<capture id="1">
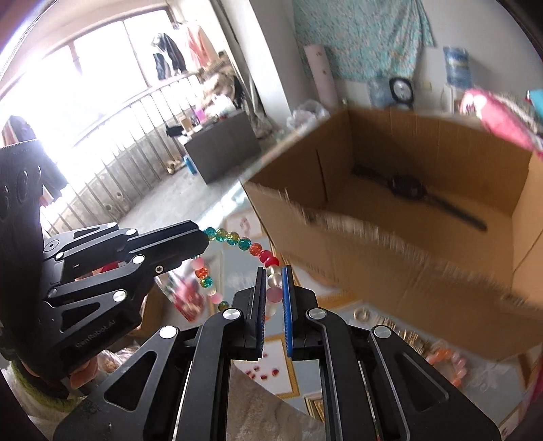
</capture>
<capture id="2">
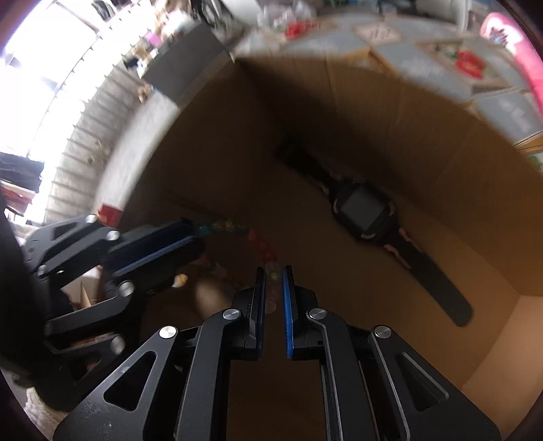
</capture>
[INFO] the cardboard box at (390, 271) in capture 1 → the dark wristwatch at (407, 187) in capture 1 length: 18.8 cm.
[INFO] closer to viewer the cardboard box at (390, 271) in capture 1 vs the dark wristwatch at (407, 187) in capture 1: The cardboard box.
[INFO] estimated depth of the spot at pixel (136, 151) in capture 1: 187.0 cm.
